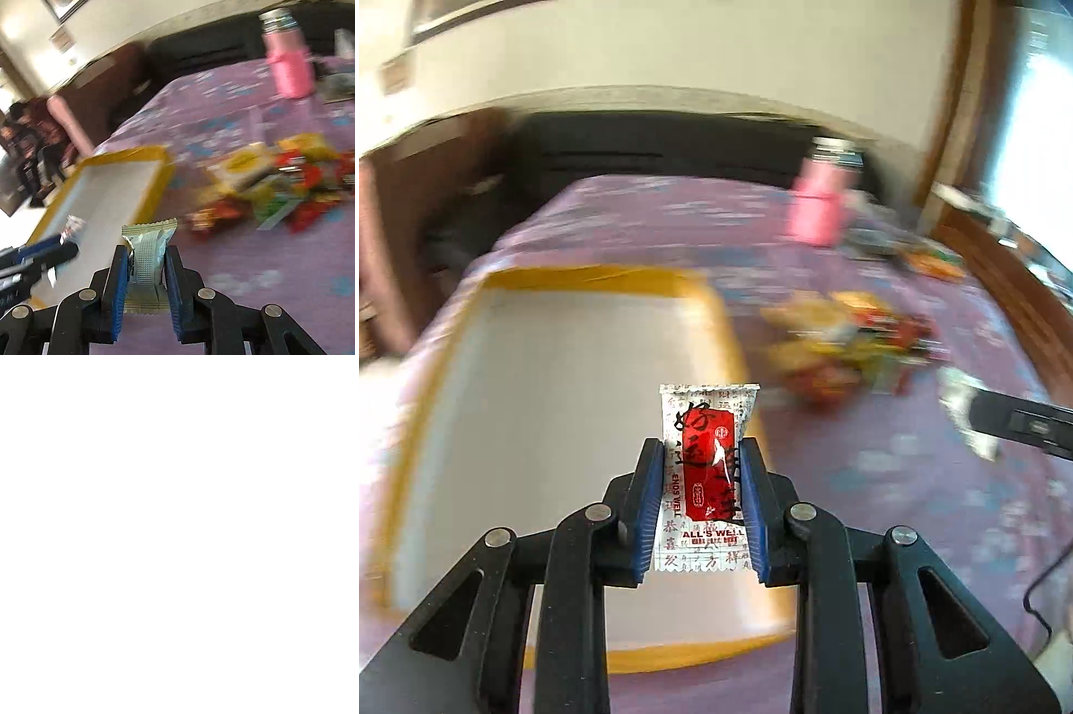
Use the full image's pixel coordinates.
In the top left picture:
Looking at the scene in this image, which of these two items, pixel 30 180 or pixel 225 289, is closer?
pixel 225 289

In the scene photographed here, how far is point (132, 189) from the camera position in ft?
1.271

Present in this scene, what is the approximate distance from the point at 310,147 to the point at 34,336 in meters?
0.323

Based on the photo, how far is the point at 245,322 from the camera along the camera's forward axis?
6.5 centimetres

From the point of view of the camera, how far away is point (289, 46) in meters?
0.332

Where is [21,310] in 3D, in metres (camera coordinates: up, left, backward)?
(-0.047, 0.053, -0.054)

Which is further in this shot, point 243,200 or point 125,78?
point 125,78

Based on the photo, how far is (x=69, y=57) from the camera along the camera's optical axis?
2.146m

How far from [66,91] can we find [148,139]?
1097 mm

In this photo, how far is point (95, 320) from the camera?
0.205ft

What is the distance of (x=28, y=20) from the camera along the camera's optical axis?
176.9 cm

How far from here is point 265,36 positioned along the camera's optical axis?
36.0cm

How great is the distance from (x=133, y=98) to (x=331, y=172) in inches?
60.44

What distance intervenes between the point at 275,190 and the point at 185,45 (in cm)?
154.1

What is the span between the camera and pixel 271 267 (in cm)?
20.5

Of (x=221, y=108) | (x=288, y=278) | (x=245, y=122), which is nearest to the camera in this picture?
(x=288, y=278)

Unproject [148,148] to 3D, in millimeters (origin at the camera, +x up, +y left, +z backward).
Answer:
(51, 50, -392)
